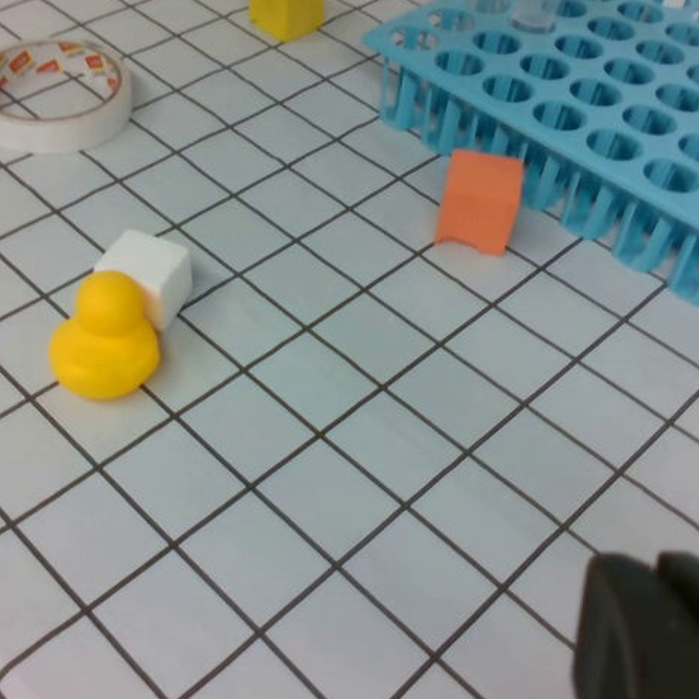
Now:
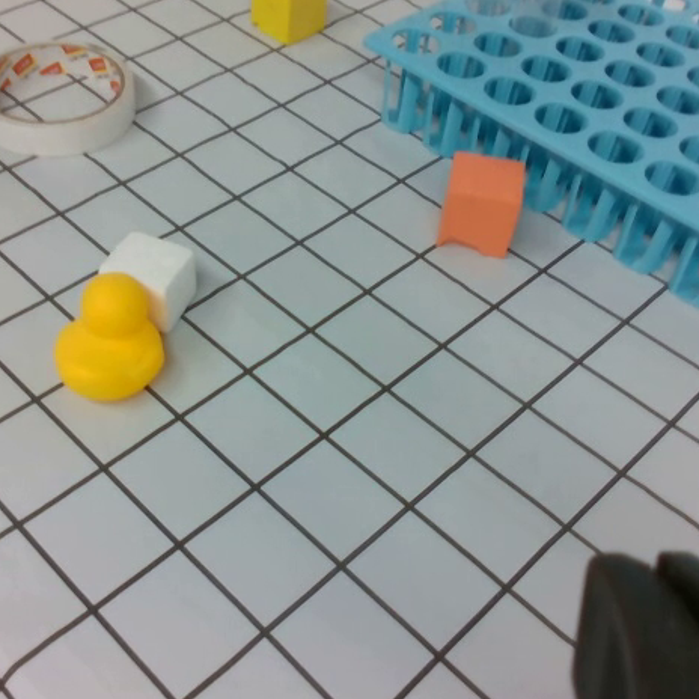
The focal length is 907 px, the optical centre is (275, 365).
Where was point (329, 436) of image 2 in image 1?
[324, 435]
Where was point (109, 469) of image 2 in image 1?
[103, 468]
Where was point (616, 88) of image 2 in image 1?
[615, 85]
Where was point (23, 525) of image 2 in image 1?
[16, 524]
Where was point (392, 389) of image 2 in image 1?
[389, 388]
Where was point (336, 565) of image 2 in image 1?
[332, 565]
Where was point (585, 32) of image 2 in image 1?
[584, 29]
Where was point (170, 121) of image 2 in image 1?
[167, 118]
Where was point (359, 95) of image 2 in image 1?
[357, 92]
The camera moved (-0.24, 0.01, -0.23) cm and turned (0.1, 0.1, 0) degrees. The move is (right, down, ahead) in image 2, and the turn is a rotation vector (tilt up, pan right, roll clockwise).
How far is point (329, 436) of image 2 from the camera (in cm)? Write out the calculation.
Same point in image 1: (324, 435)
Lens distortion: small
With the camera's turn undone = (324, 435) rotated by (-0.1, -0.1, 0) degrees = (322, 437)
Disparity in x = 322 - 329 = -7 px, too small to triangulate
Estimated depth ≈ 38.5 cm
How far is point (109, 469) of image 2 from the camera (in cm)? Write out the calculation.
Same point in image 1: (103, 468)
Lens distortion: small
With the camera's turn undone = (103, 468) rotated by (-0.1, -0.1, 0) degrees = (101, 470)
Disparity in x = 101 - 109 = -8 px, too small to triangulate
Estimated depth ≈ 37.0 cm
